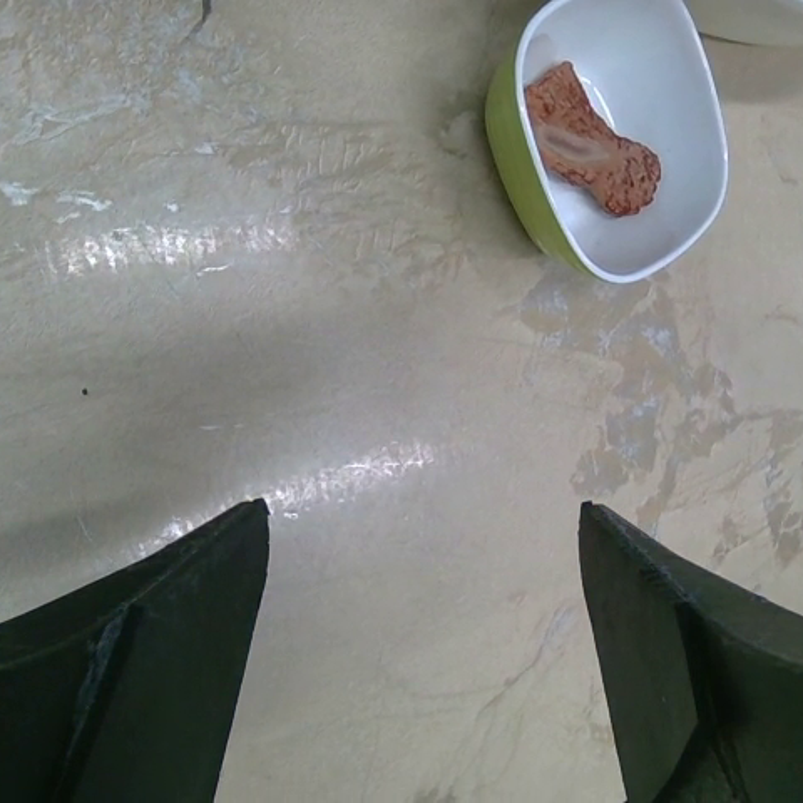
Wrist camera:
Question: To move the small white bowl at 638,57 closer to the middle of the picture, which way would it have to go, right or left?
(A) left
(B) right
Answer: A

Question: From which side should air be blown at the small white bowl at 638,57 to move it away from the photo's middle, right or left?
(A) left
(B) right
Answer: A

